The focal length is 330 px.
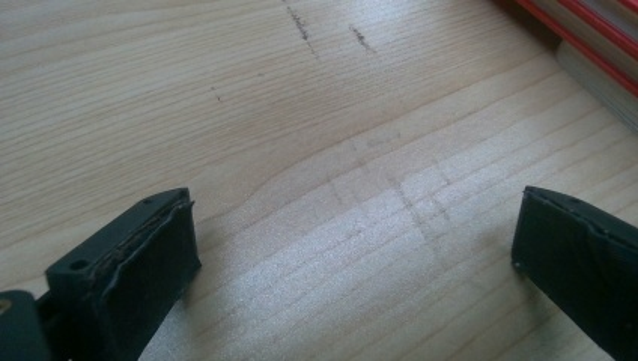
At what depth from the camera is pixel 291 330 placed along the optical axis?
0.090 metres

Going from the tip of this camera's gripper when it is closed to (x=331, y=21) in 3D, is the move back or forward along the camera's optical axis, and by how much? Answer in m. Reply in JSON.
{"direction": "forward", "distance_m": 0.029}

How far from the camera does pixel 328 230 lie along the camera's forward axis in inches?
4.01

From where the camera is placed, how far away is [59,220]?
10.5 centimetres

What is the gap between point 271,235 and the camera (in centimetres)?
10.2

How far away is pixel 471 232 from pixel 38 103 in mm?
164

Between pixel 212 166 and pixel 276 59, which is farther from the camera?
pixel 276 59

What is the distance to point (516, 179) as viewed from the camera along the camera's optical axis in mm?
109

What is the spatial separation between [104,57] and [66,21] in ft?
0.105

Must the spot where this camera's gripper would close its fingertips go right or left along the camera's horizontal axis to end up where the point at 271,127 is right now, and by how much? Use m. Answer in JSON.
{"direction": "left", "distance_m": 0.027}

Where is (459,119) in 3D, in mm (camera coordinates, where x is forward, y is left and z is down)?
(119, -51, -22)

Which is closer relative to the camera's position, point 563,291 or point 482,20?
point 563,291

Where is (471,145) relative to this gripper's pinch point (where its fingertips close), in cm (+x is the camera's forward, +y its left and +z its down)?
(0.1, -4.4, -2.0)

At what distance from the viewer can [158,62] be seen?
133mm

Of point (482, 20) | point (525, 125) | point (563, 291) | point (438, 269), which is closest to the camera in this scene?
point (563, 291)

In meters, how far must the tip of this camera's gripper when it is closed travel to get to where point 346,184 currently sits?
0.008

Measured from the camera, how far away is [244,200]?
0.107m

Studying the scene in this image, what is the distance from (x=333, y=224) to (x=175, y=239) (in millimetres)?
47

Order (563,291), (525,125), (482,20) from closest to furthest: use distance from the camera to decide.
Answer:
(563,291), (525,125), (482,20)

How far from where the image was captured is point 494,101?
0.403 ft

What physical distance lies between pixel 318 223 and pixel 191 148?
2.08 inches

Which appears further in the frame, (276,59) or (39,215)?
(276,59)

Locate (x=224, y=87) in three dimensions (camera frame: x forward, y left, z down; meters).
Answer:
(0.127, 0.037, -0.036)

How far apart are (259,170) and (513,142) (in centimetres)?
9.0

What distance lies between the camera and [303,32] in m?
0.140

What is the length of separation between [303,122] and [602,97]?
11.2 centimetres

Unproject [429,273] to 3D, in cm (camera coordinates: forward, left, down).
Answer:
(9.6, -3.2, 2.7)
